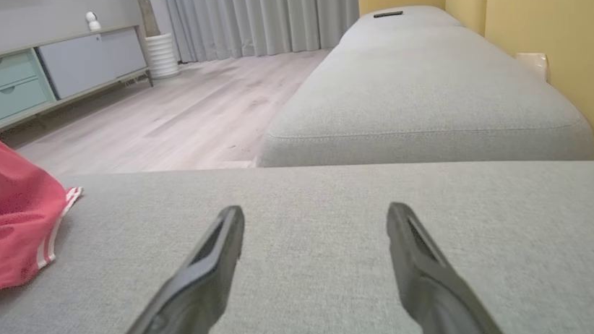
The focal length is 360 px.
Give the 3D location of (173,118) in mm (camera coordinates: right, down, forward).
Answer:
(-708, -273, 2086)

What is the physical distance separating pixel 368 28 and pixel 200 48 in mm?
2820

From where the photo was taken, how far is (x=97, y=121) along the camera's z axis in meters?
2.305

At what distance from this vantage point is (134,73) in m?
2.871

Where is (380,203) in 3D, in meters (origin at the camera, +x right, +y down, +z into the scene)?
(0.072, 0.032, 0.303)

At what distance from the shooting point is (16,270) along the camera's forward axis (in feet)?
0.870

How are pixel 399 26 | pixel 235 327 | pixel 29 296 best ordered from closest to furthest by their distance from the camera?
pixel 235 327 → pixel 29 296 → pixel 399 26

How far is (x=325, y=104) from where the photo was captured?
67.5 centimetres

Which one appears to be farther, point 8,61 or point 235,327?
point 8,61

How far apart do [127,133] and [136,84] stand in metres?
1.534

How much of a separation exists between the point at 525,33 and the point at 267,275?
39.12 inches

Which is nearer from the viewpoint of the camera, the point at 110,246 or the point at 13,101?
the point at 110,246

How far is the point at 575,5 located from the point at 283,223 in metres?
0.714

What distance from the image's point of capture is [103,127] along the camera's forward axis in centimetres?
212.7

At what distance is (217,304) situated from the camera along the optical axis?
3.31 inches

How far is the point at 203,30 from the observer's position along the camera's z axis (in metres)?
3.887

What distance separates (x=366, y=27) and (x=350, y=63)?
0.866 m

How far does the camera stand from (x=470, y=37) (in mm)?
1098

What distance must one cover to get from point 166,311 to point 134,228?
0.283 meters

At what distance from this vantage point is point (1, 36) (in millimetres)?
2248

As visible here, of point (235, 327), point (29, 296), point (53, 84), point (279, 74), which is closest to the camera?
point (235, 327)

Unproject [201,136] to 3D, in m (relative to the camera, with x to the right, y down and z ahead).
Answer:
(-0.454, -0.141, 1.726)

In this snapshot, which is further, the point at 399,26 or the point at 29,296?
the point at 399,26
